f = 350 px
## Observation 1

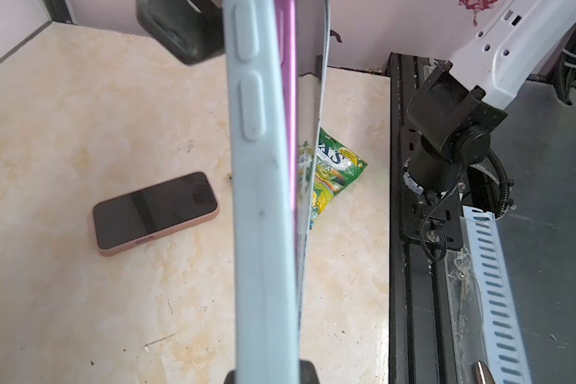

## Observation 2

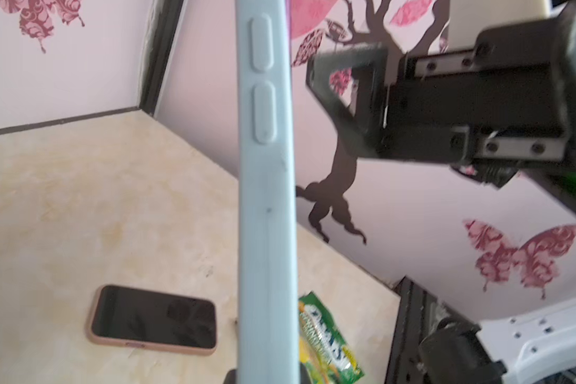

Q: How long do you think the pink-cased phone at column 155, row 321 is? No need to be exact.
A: 152 mm
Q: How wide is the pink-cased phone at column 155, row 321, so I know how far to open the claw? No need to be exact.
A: 70 mm
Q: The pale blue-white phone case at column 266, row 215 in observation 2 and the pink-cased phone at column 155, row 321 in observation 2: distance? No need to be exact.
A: 415 mm
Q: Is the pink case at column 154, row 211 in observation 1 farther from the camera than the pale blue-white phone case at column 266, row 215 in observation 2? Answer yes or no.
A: Yes
